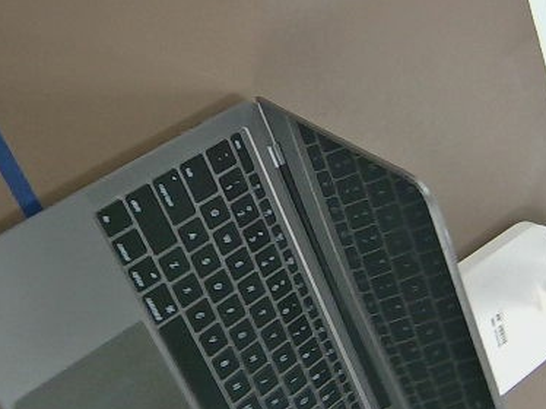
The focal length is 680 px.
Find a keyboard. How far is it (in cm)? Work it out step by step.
Location: (208, 254)
Edges: (180, 372), (314, 300)
Size in the image = √((314 - 180)² + (372 - 300)²) = 152 px
True size ≈ 10.1 cm
Depth = focal length · true size / size in the image = 680 · 10.1 / 152 = 45.2 cm
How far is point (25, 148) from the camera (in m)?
0.367
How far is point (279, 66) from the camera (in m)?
0.431
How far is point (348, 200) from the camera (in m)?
0.372
